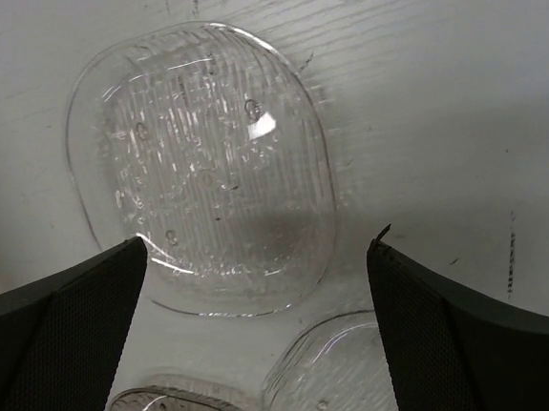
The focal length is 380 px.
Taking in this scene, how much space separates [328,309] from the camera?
20.2cm

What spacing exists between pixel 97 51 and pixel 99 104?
0.027m

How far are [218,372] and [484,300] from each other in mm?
200

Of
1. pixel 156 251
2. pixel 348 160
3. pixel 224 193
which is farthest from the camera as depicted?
pixel 156 251

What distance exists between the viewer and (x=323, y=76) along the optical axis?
0.535ft

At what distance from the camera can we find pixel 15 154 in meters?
0.237

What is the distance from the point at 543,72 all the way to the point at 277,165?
11.3cm

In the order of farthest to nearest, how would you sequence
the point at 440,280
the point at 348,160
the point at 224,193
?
the point at 224,193, the point at 348,160, the point at 440,280

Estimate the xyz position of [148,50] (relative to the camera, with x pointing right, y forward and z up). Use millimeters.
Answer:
(-63, 184, 78)

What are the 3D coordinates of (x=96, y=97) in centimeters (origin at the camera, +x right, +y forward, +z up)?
(-9.8, 20.3, 5.9)

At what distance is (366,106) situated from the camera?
16.2 cm

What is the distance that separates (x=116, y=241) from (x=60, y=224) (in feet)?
0.145

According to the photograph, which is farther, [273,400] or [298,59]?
[273,400]

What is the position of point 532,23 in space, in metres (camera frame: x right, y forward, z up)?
(0.093, 0.135, 0.066)

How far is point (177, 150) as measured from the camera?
0.651 ft

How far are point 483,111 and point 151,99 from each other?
155 millimetres

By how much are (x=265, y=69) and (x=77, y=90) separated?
0.112 metres

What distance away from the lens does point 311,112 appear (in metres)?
0.170

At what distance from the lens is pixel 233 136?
0.186 metres

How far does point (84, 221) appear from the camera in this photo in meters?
0.237

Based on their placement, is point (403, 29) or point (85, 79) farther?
point (85, 79)

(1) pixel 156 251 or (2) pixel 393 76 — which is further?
(1) pixel 156 251

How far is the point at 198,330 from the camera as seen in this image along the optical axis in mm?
238
